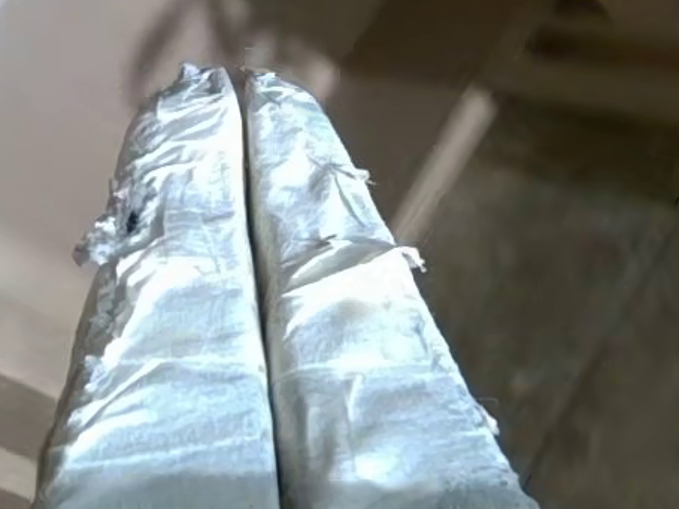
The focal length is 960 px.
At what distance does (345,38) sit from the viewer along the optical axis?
0.65m

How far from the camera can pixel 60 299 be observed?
1.919 feet

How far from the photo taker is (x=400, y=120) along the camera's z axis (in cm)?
59.3

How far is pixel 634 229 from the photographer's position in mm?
620

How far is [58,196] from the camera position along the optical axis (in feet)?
1.85

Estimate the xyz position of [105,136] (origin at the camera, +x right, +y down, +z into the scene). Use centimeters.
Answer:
(-14.2, -7.1, 57.0)

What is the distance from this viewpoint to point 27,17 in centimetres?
51.9

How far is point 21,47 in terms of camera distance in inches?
20.54

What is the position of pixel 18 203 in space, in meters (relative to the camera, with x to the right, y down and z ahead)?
(-0.189, -0.029, 0.550)

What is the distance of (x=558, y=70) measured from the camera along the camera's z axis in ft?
1.85

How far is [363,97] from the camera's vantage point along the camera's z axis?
2.043ft

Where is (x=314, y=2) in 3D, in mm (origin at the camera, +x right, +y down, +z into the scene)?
(-17, -164, 626)
